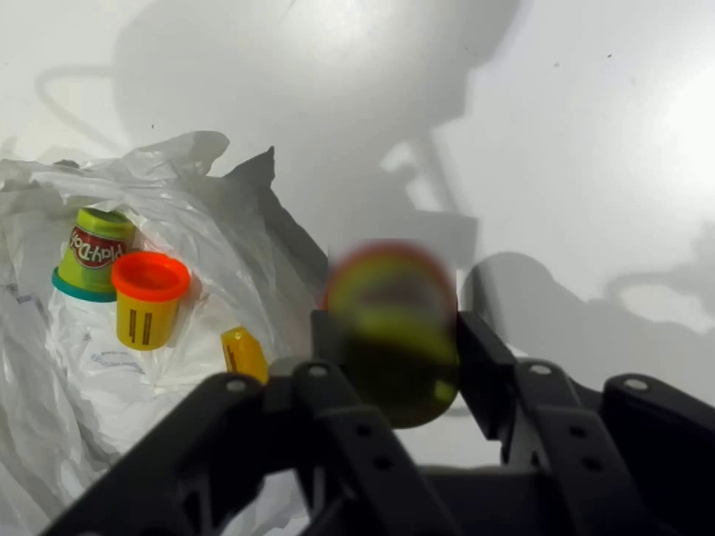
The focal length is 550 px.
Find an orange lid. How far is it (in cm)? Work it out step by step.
Location: (148, 274)
Edge pixels: (111, 273), (190, 280)
Apparent size = sqrt((190 - 111)^2 + (280 - 273)^2) = 79 px
Real size: about 5.2 cm
Depth = focal length * real size / apparent size = 550 * 5.2 / 79 = 36.2 cm
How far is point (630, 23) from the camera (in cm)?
26.0
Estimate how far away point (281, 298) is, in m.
0.30
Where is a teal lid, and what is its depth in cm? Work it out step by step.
Location: (85, 295)
Edge pixels: (52, 277), (113, 301)
Apparent size = sqrt((113 - 52)^2 + (301 - 277)^2) = 66 px
Real size: about 4.3 cm
Depth = focal length * real size / apparent size = 550 * 4.3 / 66 = 35.8 cm
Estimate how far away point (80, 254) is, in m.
0.36
